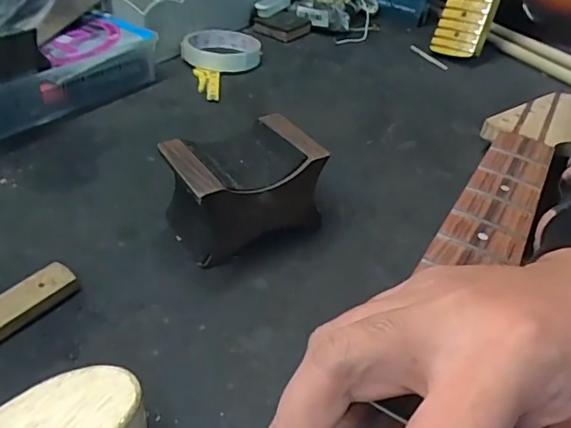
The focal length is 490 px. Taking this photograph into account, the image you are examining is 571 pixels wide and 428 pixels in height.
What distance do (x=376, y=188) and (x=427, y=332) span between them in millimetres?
227

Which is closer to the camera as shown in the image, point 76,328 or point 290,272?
point 76,328

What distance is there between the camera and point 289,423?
16.5 cm

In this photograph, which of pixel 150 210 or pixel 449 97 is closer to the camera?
pixel 150 210

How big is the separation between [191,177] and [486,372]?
0.621 feet

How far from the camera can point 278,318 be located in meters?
0.283

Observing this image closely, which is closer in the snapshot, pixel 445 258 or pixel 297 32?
pixel 445 258

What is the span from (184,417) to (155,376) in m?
0.027

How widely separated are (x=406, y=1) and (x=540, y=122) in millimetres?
350

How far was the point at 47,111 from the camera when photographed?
0.422m

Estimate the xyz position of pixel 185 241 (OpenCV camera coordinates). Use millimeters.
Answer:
(-66, 18, 323)

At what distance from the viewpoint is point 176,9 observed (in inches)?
20.66

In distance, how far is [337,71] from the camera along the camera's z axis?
572mm

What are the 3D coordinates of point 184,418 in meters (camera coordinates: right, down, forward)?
(-0.048, 0.097, 0.232)

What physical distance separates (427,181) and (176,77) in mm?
282

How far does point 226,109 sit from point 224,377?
28.2cm

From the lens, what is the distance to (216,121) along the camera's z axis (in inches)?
17.46

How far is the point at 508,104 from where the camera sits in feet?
1.769

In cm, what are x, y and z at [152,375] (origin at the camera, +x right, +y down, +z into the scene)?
(-6.7, 8.2, 24.8)

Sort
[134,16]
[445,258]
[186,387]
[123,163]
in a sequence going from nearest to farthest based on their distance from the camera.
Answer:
[186,387] < [445,258] < [123,163] < [134,16]

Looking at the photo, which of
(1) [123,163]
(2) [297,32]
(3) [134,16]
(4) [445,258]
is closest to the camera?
(4) [445,258]

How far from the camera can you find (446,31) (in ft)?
1.989

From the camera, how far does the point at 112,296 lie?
284 millimetres
